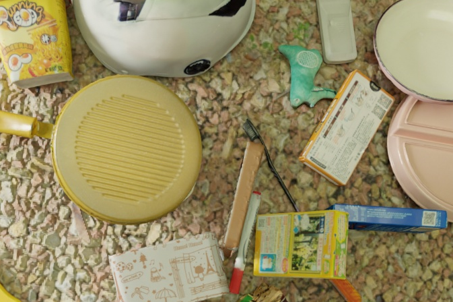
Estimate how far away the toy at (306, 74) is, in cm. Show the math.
Edges: (298, 45), (312, 107)
True size parallel to the image plane ≈ 9.1 cm
Apparent size = √((312 − 298)² + (107 − 45)²) = 64 px
Focal length ≈ 620 px
Depth = focal length × true size ÷ apparent size = 620 × 9.1 ÷ 64 = 88.2 cm
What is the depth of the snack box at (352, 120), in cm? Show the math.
Edges: (374, 82), (320, 174)
True size parallel to the image plane ≈ 15.3 cm
Apparent size = √((374 − 320)² + (174 − 82)²) = 107 px
Depth = focal length × true size ÷ apparent size = 620 × 15.3 ÷ 107 = 88.7 cm
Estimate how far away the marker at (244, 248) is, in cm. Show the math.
Edges: (256, 191), (232, 293)
True size parallel to the image plane ≈ 14.6 cm
Apparent size = √((256 − 232)² + (293 − 191)²) = 105 px
Depth = focal length × true size ÷ apparent size = 620 × 14.6 ÷ 105 = 86.2 cm
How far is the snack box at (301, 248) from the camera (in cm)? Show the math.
Edges: (254, 244), (347, 244)
True size parallel to the image plane ≈ 12.3 cm
Apparent size = 347 − 254 = 93 px
Depth = focal length × true size ÷ apparent size = 620 × 12.3 ÷ 93 = 82.0 cm
